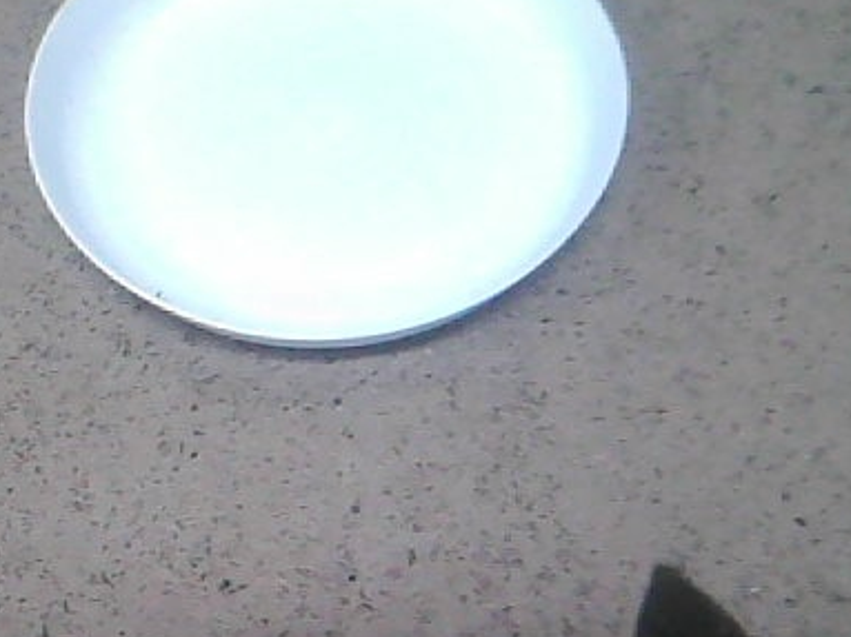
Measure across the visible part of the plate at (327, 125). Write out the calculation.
Physical span ≈ 17.8 cm
Opposite edges: (27, 143), (623, 143)
Span in pixels = 623 − 27 = 596 px
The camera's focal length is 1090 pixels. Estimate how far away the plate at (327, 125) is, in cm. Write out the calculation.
Depth = focal length × physical span / span in pixels = 1090 × 17.8 / 596 = 32.6 cm
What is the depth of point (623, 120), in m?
0.322
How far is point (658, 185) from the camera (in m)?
0.335
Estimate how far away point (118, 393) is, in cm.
31.5
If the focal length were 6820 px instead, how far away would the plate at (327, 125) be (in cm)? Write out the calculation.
Depth = focal length × physical span / span in pixels = 6820 × 17.8 / 596 = 203.7 cm
